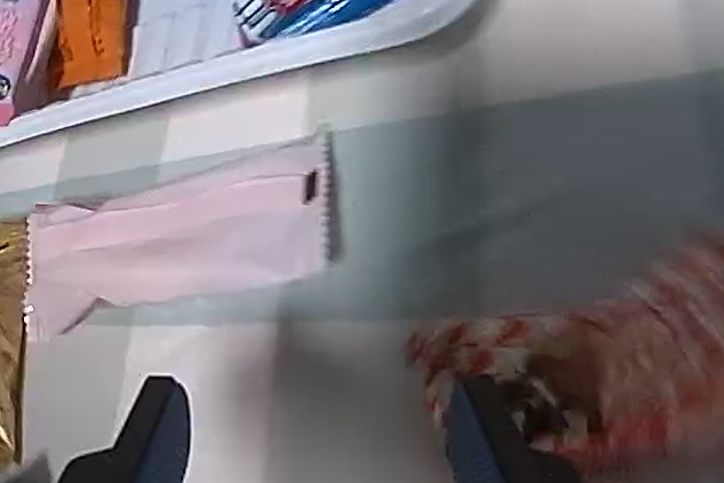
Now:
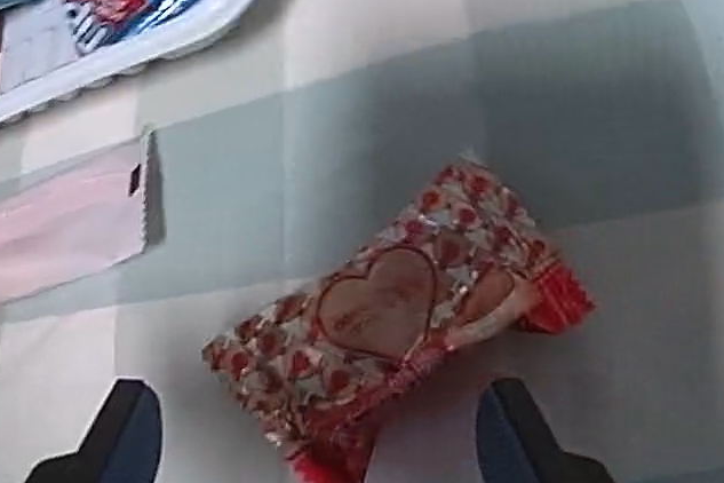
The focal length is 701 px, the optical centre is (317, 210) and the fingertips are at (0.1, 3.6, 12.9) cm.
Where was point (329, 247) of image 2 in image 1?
[535, 286]
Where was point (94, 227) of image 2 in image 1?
[262, 236]
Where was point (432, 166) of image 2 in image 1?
[659, 217]
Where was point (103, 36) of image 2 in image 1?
[271, 20]
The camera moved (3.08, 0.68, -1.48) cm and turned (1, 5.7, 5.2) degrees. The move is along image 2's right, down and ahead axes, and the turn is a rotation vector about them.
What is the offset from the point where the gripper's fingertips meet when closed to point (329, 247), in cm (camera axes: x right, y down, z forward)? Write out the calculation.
Match in image 1: (535, 286)
Lens distortion: small
Without the rotation = (535, 286) rotated by (-1, -5.7, -5.2) degrees = (467, 280)
Disparity in x = 467 - 329 = 138 px
Pixels from centre = 467 - 317 = 150 px
Depth = (focal length * move right - pixels from centre * move ahead) / disparity = (701 * 3.08 - 150 * (-1.48)) / 138 = (2159.08 - (-222)) / 138 = 2381.08 / 138 = 17.3 cm
Right of the camera = (x - centre x) * depth / focal length = (329 - 317) * 17.3 / 701 = 0.3 cm
Down from the camera = (y - centre y) * depth / focal length = (247 - 210) * 17.3 / 701 = 0.9 cm
Offset = (right, down, depth) - fingertips = (0.3, 0.9, 17.3) - (0.1, 3.6, 12.9) = (0.2, -2.7, 4.4) cm
Between the fingers? no
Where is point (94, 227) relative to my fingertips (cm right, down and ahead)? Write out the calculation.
Match in image 1: (262, 236)
Lens distortion: too large to triangulate
Estimated depth ≈ 18.5 cm
Right of the camera ≈ -6.1 cm
Down from the camera ≈ 0.4 cm
Offset = (right, down, depth) - fingertips = (-6.1, 0.4, 18.5) - (0.1, 3.6, 12.9) = (-6.2, -3.2, 5.6) cm
Between the fingers? no
